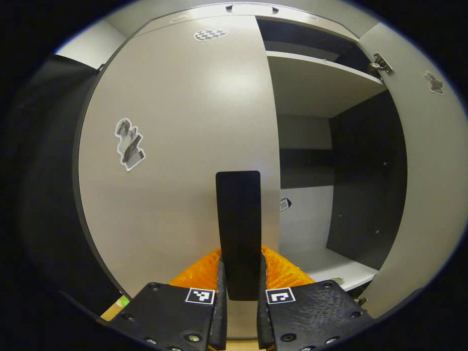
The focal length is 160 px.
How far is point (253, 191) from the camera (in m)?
0.10
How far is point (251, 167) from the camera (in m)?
0.15
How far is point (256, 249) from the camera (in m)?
0.10
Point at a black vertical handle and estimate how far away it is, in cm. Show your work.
Position in the image: (240, 182)
Opposite edges: (219, 236), (261, 235)
Size in the image = √((261 - 219)² + (236 - 235)²) = 42 px
Physical size ≈ 2.9 cm
Distance = focal length × physical size / size in the image = 160 × 2.9 / 42 = 11.0 cm
